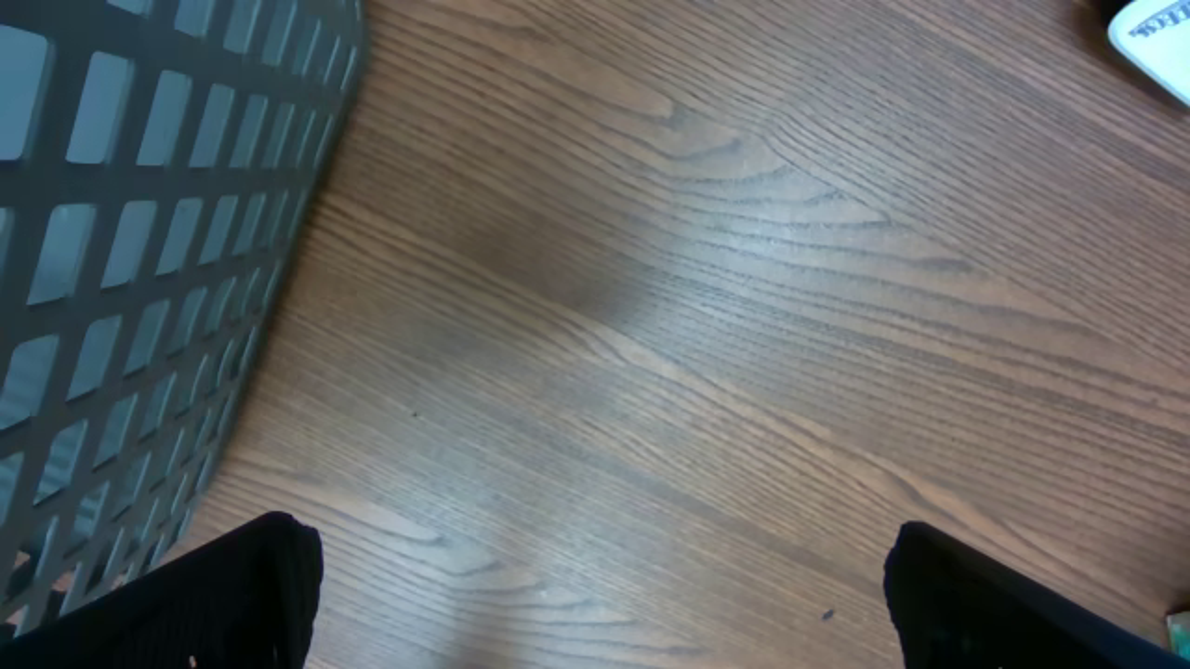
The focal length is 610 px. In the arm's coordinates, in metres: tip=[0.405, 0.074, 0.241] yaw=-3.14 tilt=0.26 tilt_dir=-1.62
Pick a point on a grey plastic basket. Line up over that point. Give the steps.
Grey plastic basket: pixel (175, 99)
Going straight down, the gripper lands at: (592, 308)
Gap right in the image ~ -0.113 m
Gap up in the image ~ 0.081 m
Image right, in the arm's axes = (cos(yaw), sin(yaw)) = (cos(-3.14), sin(-3.14)) = (-1.000, -0.002)
Image up, in the arm's axes = (-sin(yaw), cos(yaw)) = (0.002, -1.000)
Move = gap right * image right + gap up * image up = -0.113 * (-1.000, -0.002) + 0.081 * (0.002, -1.000) = (0.113, -0.081) m
New position = tip + move = (0.405, 0.074) + (0.113, -0.081) = (0.518, -0.007) m
Length of the move = sqrt(0.113**2 + (-0.081)**2) = 0.139 m
Already lined up (within 0.02 m)? 0.139 >= 0.02, so no
